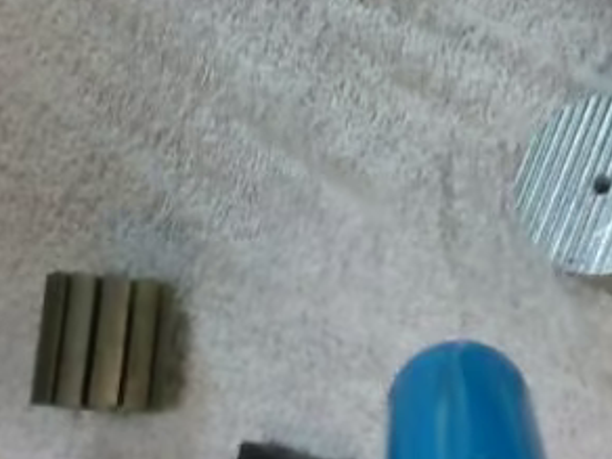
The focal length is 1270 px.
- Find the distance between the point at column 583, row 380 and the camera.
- 0.353 metres
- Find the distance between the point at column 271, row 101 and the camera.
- 0.423 metres
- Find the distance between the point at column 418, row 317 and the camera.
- 0.381 metres
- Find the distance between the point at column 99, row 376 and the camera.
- 0.394 metres
